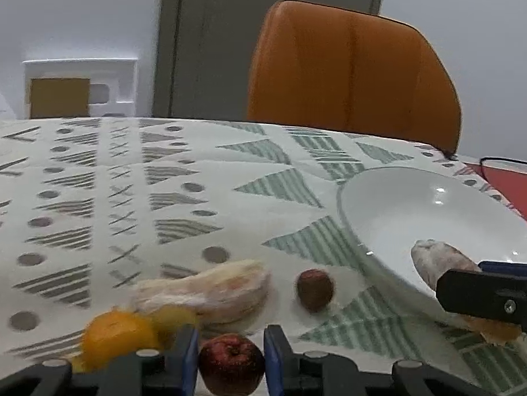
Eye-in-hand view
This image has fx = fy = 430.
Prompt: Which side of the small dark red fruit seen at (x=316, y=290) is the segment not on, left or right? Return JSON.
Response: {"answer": "left"}

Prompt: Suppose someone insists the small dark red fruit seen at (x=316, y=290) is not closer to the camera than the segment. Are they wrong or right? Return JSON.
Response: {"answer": "right"}

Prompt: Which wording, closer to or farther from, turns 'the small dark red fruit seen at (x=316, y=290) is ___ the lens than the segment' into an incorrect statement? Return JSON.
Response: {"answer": "closer to"}

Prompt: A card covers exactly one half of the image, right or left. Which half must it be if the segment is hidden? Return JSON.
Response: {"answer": "right"}

